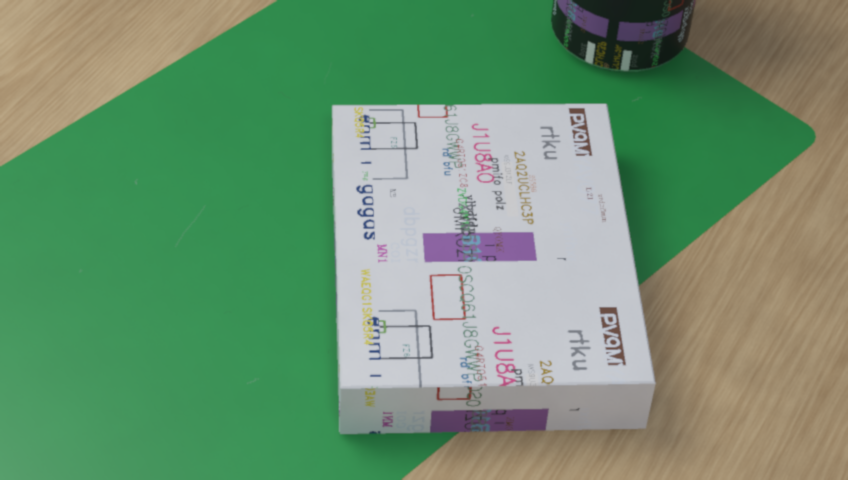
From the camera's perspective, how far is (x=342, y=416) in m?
0.790

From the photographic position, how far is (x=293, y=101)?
94.0 cm

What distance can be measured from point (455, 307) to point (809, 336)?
0.557 feet

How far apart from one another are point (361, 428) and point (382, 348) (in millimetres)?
37

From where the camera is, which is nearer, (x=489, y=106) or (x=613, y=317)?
(x=613, y=317)

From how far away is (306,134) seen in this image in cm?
92.4

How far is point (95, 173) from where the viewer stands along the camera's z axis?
0.900m

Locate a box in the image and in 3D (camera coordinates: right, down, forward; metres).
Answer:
(484, 271), at (0.027, 0.014, 0.822)

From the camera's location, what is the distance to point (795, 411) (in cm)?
82.0

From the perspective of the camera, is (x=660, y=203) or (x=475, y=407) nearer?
(x=475, y=407)

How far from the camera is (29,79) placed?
3.095ft

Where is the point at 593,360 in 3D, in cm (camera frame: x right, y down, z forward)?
(7.3, 5.2, 79.1)

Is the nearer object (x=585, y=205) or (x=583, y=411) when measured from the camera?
(x=583, y=411)

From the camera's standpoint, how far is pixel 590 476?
2.596 ft

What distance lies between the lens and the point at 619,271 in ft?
2.709

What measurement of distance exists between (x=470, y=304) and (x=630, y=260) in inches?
3.08

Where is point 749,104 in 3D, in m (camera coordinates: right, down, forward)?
(0.168, -0.070, 0.953)

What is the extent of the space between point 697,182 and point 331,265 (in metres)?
0.189
